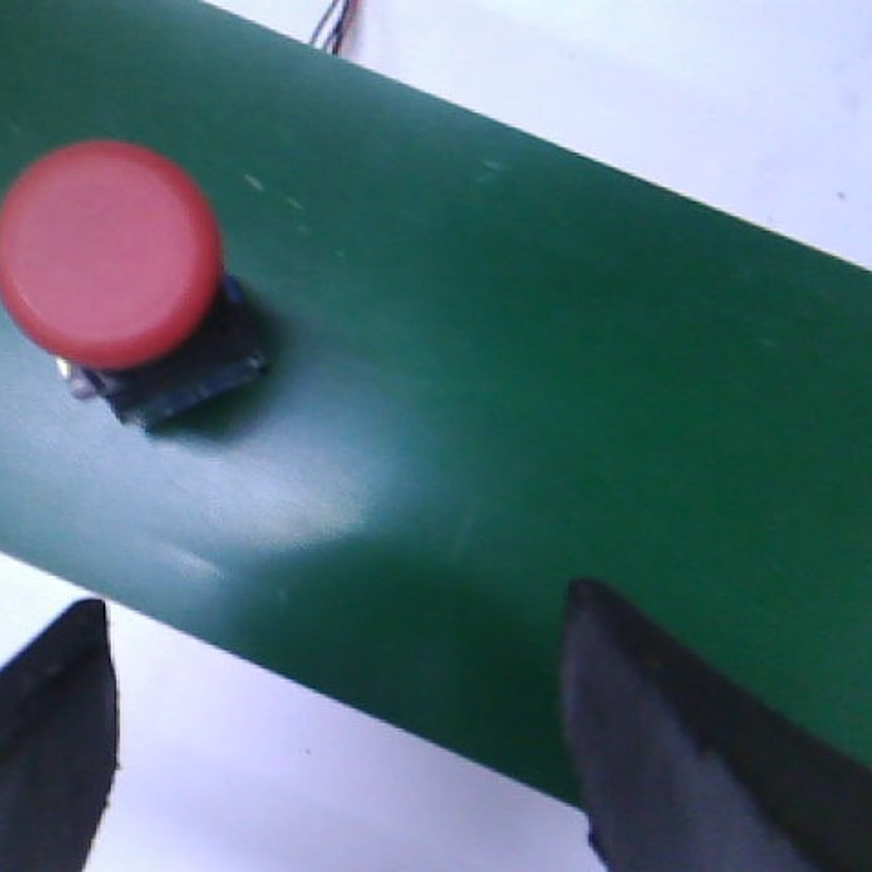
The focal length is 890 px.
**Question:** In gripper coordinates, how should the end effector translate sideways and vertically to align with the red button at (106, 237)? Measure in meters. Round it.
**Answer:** Left 0.04 meters; up 0.05 meters

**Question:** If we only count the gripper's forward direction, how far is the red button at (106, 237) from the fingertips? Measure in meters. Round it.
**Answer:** 0.05 meters

